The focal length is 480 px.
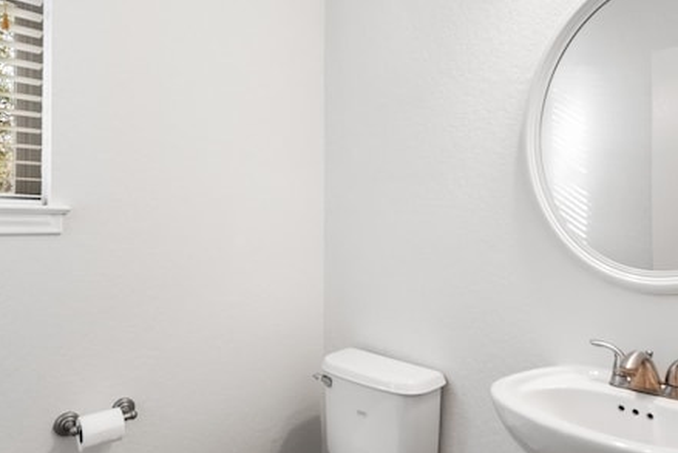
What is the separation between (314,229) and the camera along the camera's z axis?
183 centimetres

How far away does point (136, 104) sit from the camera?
56.0 inches

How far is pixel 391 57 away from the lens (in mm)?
1586

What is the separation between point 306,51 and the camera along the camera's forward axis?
181 cm

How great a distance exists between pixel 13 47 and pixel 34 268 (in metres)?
0.58

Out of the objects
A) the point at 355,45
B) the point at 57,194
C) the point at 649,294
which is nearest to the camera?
the point at 649,294

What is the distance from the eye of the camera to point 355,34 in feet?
5.62

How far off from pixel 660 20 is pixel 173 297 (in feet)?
4.76

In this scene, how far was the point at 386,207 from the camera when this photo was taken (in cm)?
160

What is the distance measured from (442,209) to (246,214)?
658 millimetres

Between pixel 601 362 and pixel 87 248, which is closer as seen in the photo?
pixel 601 362

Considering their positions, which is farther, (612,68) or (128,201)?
(128,201)

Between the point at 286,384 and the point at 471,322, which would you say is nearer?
the point at 471,322

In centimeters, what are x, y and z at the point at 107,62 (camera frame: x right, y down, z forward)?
(-64, -45, 137)

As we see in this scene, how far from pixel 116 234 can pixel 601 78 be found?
1.33 m

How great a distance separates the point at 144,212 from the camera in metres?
1.44

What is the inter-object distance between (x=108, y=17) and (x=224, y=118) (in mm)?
415

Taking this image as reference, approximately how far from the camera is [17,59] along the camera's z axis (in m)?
1.32

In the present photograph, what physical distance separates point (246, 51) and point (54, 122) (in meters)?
0.64

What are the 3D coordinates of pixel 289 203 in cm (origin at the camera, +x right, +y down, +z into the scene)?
(-18, -8, 176)

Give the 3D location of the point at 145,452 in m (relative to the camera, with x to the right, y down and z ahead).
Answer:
(-0.57, 0.66, 1.44)

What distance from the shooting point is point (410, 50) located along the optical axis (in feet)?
5.02

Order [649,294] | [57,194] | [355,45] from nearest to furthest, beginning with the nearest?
[649,294]
[57,194]
[355,45]
